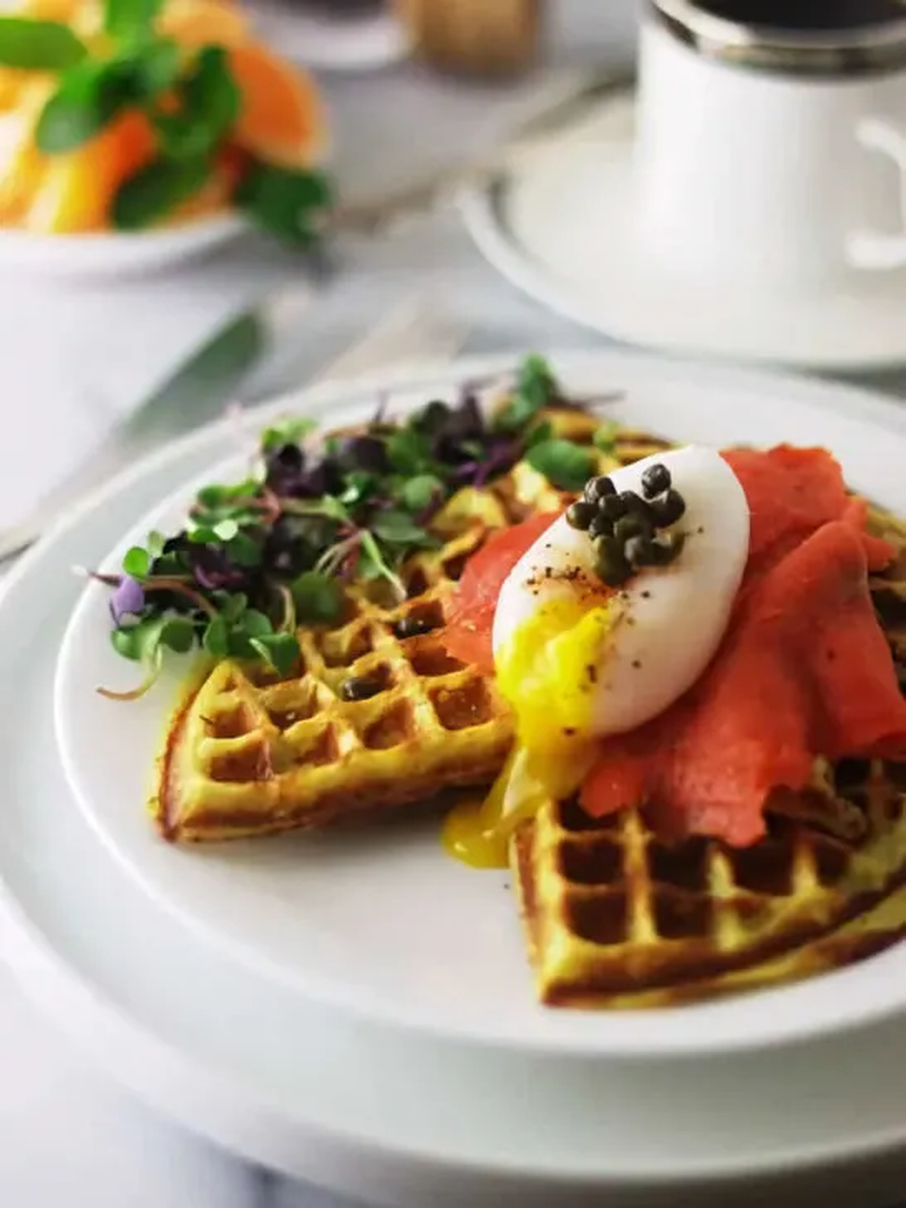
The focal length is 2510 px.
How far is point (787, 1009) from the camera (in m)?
0.367
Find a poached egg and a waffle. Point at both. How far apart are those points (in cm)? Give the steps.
Poached egg: at (604, 642), depth ≈ 39.6 cm
Waffle: at (380, 737), depth ≈ 41.4 cm
Offset across the image ≈ 3.9 cm
Depth offset = 41.4 - 39.6 = 1.8 cm
Distance = √(offset across the image² + depth offset²) = √(3.9² + 1.8²) = 4.3 cm
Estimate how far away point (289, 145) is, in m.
0.615
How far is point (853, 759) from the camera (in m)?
0.403
